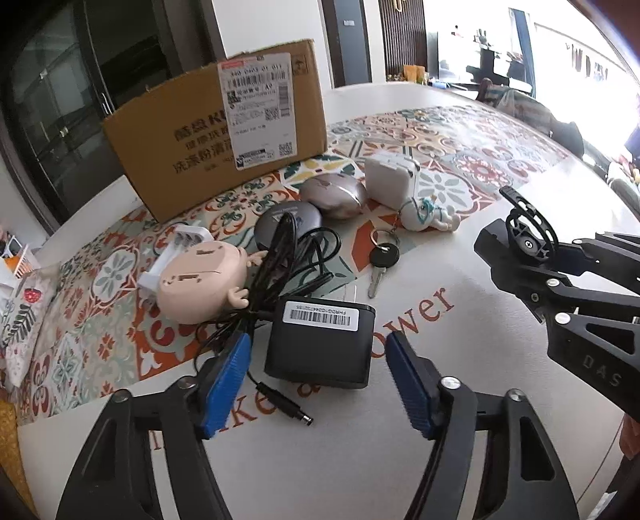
distance from camera to the open cardboard box seen at (224, 120): 20.1 centimetres.
distance from camera to the white plug seen at (390, 180): 18.5 centimetres.
range the silver round case seen at (334, 194) to the white plug seen at (390, 180): 4.8 centimetres.
the dark round case seen at (269, 223) depth value: 17.8 centimetres.
the silver round case seen at (334, 194) z-depth: 18.8 centimetres.
the pink round gadget seen at (200, 288) depth estimate: 13.6 centimetres.
the key seen at (382, 260) z-depth: 17.1 centimetres.
